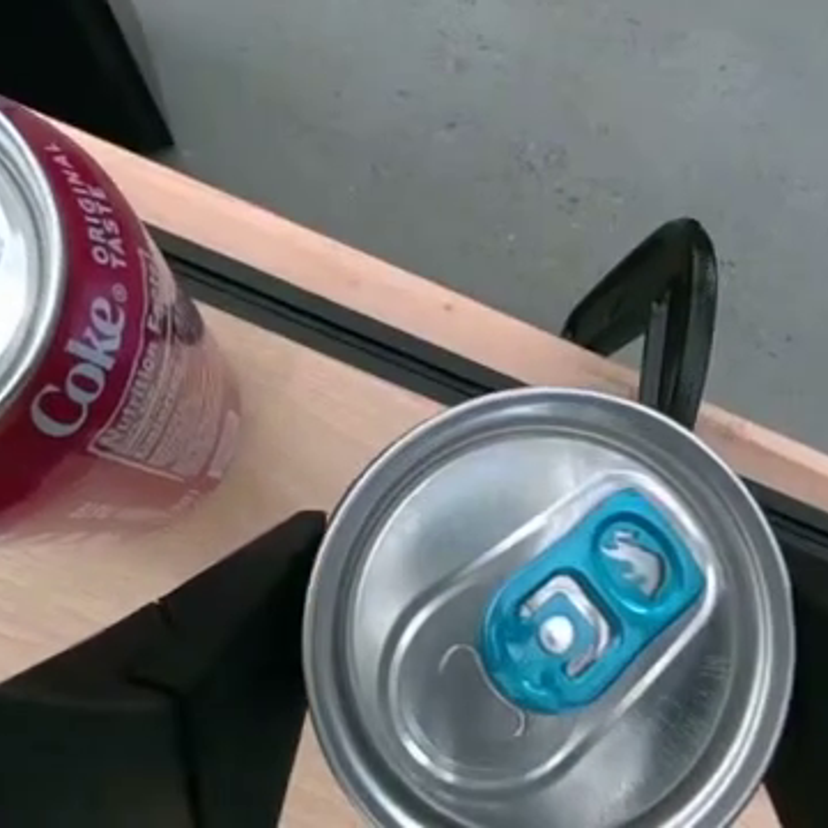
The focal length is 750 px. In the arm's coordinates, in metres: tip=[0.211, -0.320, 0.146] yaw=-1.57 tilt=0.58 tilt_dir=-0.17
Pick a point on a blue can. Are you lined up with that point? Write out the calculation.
Blue can: at (553, 619)
Going straight down, the gripper lands at: (519, 546)
Offset right in the picture ≈ -0.003 m
Offset up in the picture ≈ -0.009 m
Picture right, in the arm's axes = (cos(yaw), sin(yaw)) = (cos(-1.57), sin(-1.57)) = (0.001, -1.000)
Picture up, in the arm's axes = (-sin(yaw), cos(yaw)) = (1.000, 0.001)
Move = offset right × picture right + offset up × picture up = -0.003 × (0.001, -1.000) + (-0.009) × (1.000, 0.001) = (-0.009, 0.003) m
Goal = tip + move = (0.211, -0.320) + (-0.009, 0.003) = (0.202, -0.317) m
Length of the move = √((-0.009)² + 0.003²) = 0.009 m
Lined up (within 0.02 m)? 0.009 < 0.02, so yes
